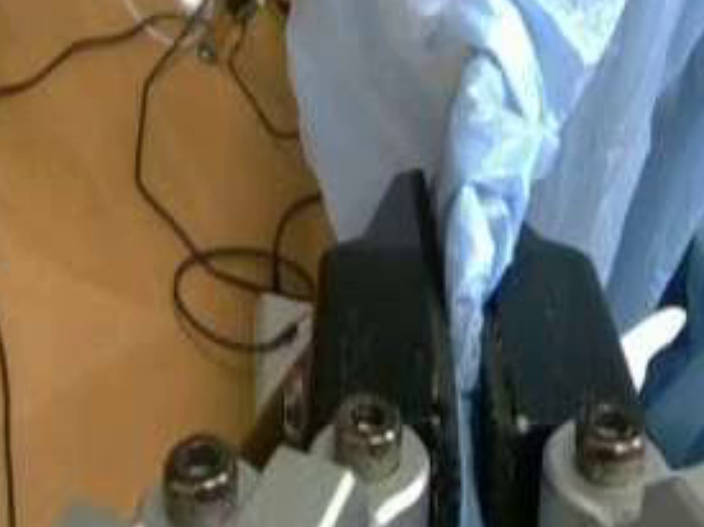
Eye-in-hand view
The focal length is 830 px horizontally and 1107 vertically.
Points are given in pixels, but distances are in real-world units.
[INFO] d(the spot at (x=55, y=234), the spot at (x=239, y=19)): 44 centimeters
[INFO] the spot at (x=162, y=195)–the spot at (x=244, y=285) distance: 15 centimeters
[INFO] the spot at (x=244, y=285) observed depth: 115 centimeters
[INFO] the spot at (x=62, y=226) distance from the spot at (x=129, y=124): 17 centimeters
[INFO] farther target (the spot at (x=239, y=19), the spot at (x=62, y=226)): the spot at (x=239, y=19)
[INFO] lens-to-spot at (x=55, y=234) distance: 105 centimeters
